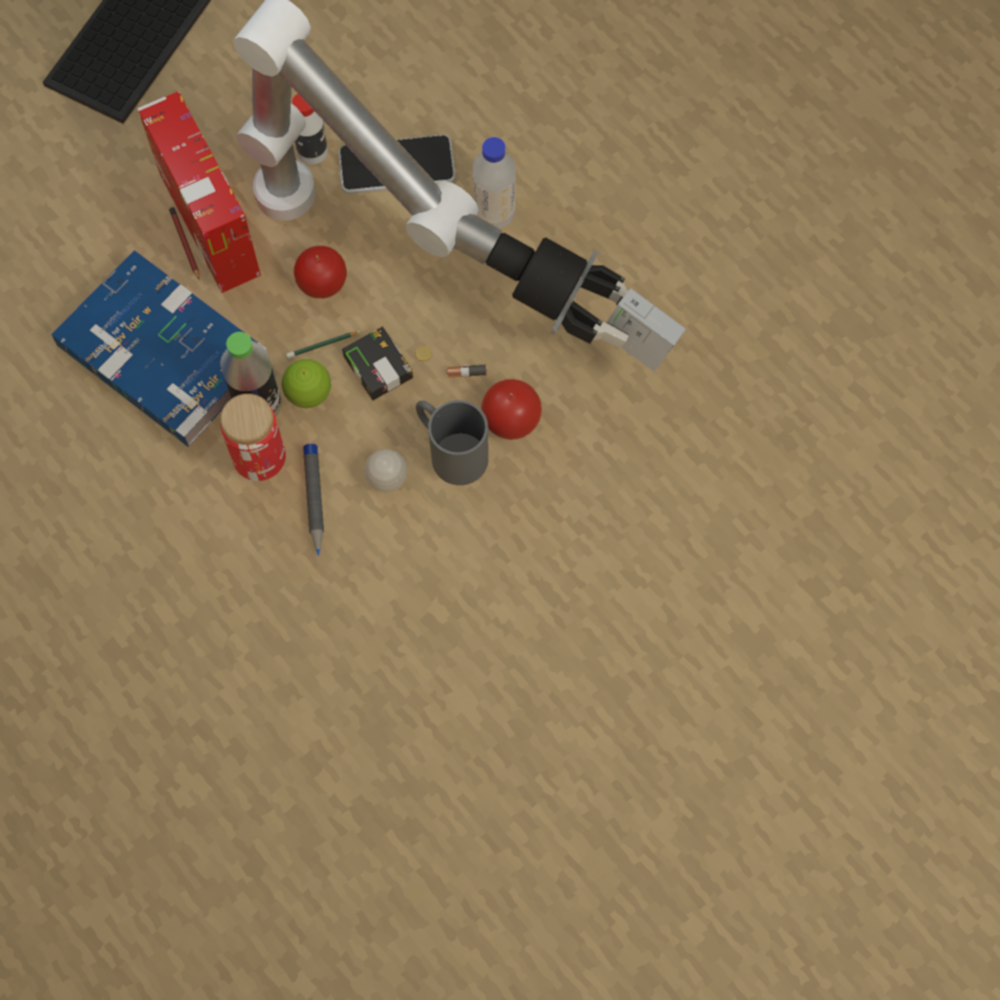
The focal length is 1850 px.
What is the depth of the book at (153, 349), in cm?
245.2
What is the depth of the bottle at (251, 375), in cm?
231.2
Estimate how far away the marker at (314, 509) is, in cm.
242.8
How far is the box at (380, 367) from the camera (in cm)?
249.8
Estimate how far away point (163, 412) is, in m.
2.344
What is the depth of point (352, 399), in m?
2.385
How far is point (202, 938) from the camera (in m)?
2.139
